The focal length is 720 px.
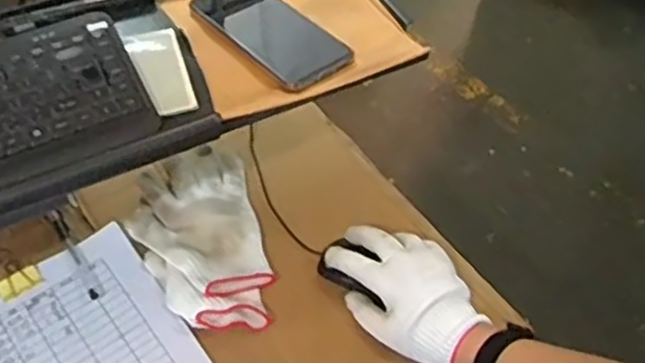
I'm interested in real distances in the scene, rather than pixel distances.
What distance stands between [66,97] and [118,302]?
0.713ft

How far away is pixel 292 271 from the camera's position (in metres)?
0.734

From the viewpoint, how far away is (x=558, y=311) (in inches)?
57.29

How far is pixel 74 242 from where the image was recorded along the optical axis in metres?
0.769

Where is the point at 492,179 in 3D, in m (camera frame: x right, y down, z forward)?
(0.376, -0.005, 1.601)

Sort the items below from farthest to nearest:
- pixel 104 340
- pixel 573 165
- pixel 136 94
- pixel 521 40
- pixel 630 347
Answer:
pixel 521 40 → pixel 573 165 → pixel 630 347 → pixel 104 340 → pixel 136 94

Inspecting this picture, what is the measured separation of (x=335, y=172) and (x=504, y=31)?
48.65 inches

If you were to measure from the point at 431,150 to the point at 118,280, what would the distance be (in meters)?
1.032

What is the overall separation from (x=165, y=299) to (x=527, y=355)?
0.343 metres

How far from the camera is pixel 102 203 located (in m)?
0.783

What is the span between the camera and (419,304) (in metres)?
0.659

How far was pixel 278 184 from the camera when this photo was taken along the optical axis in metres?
0.800

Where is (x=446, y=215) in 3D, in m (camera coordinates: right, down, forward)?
(0.266, 0.073, 1.553)

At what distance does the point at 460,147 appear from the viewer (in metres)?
1.652

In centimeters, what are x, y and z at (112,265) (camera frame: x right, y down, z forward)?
(-21.3, 8.5, 73.4)

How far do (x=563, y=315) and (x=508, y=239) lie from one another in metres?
0.188

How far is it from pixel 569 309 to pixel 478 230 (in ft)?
0.786

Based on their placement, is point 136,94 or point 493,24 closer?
point 136,94

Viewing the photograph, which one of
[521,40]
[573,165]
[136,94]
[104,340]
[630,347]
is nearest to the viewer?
[136,94]

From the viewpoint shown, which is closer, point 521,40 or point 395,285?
point 395,285

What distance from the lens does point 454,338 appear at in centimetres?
64.8

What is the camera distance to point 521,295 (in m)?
1.484
